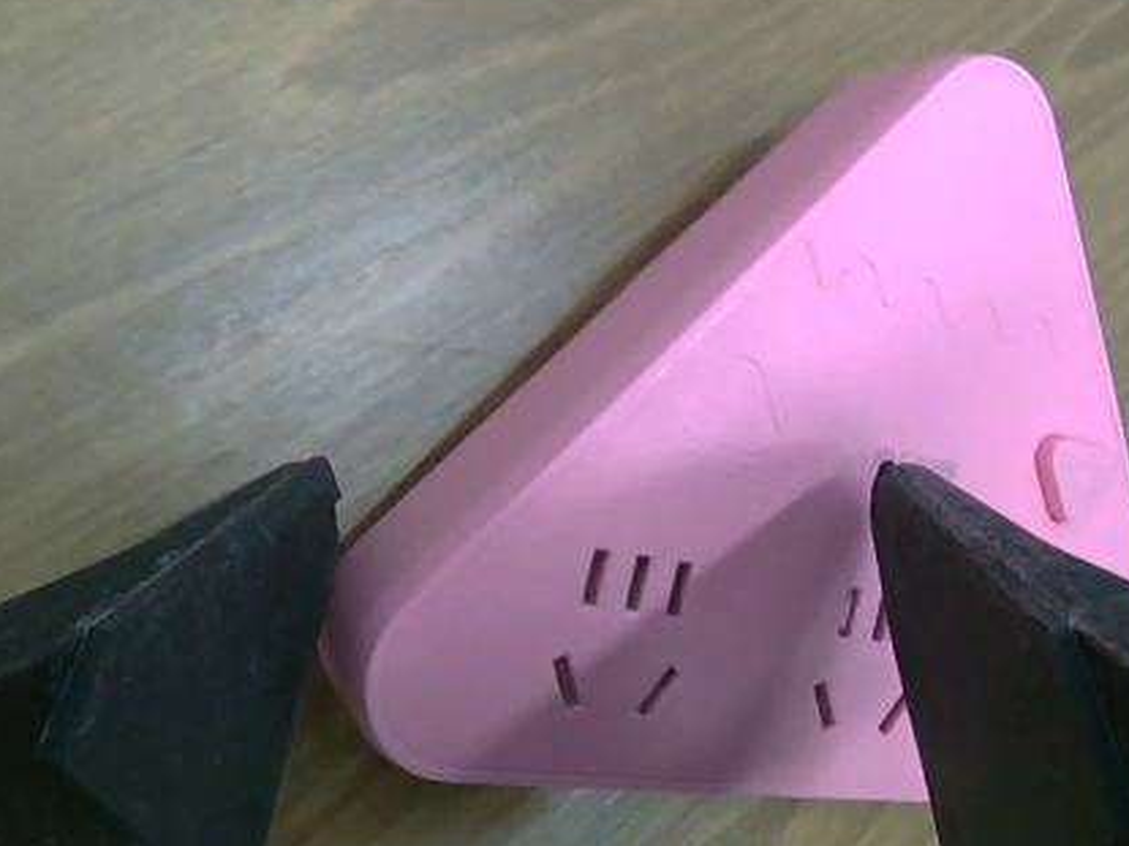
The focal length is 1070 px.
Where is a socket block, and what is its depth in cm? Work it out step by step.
Location: (858, 406)
Endpoints: (512, 786), (1084, 254)
Size in pixels = √((1084 - 512)² + (786 - 254)²) = 781 px
Physical size ≈ 11.7 cm
Distance = focal length · physical size / size in pixels = 1070 · 11.7 / 781 = 16.0 cm
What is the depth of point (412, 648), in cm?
12.9
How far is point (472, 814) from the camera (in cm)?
16.2
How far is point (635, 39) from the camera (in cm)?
18.9
